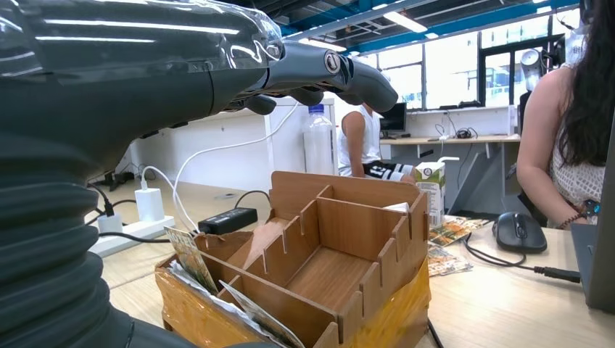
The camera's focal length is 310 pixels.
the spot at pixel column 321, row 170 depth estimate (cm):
59.3
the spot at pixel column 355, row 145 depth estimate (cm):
182.6
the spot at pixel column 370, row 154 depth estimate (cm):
191.9
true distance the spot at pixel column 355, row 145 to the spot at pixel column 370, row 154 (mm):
153
